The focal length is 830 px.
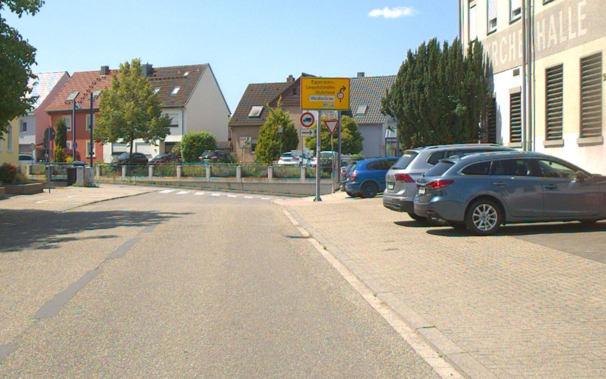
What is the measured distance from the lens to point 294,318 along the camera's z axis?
8152 mm

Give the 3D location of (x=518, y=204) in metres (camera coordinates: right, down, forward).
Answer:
(4.04, 0.28, 15.60)

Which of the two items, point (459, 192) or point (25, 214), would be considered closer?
point (459, 192)

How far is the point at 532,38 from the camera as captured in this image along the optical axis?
25.3 meters

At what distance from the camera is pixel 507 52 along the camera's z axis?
2759 centimetres

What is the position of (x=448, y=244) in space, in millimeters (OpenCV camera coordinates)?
(2485, 891, 14239)

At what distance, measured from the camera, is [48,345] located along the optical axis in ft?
22.6

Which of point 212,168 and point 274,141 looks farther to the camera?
point 274,141

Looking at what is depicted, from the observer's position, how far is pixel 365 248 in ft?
45.8

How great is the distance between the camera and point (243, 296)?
30.6ft

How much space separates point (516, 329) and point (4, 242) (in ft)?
39.4

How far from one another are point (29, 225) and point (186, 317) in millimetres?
13897

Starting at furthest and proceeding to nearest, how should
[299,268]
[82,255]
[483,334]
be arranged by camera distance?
[82,255], [299,268], [483,334]

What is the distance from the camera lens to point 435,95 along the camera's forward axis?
28.5m

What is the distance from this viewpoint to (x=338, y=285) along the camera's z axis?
1016 cm

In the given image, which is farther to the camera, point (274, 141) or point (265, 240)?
point (274, 141)

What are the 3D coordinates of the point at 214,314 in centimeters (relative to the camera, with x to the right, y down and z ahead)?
(-87, 117, 814)

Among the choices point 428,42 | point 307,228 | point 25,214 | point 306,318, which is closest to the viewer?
point 306,318

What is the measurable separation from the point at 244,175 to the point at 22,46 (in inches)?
1615

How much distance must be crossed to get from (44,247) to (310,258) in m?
5.13

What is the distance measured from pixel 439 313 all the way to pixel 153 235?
9.16 metres

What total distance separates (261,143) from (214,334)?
71197 millimetres

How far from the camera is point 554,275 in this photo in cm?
1050
